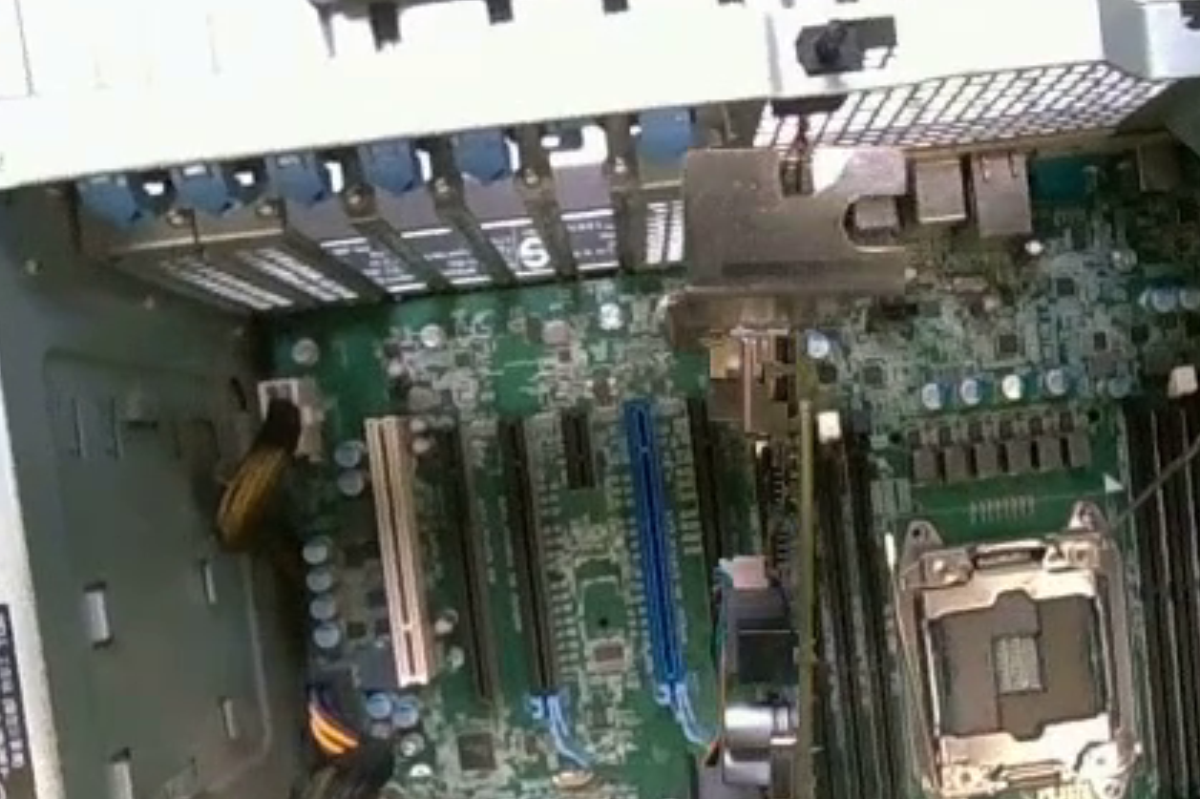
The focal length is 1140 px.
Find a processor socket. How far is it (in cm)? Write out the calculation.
Location: (1012, 625)
Edge pixels: (1003, 542), (1029, 787)
Span in pixels = √((1029 - 1003)² + (787 - 542)²) = 246 px
Physical span ≈ 8.2 cm
Distance = focal length · physical span / span in pixels = 1140 · 8.2 / 246 = 38.0 cm
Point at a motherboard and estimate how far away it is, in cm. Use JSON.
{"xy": [528, 514], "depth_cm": 35.9}
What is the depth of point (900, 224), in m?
0.355
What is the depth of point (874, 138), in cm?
30.9
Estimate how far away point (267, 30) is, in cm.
37.7
